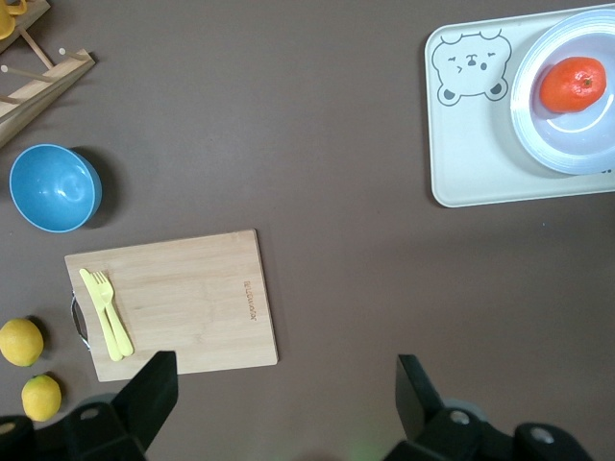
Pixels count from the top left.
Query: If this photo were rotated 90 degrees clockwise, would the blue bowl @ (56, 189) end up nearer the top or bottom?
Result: top
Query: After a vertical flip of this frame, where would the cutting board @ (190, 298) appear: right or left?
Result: left
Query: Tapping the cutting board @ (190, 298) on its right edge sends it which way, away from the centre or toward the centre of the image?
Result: away from the centre
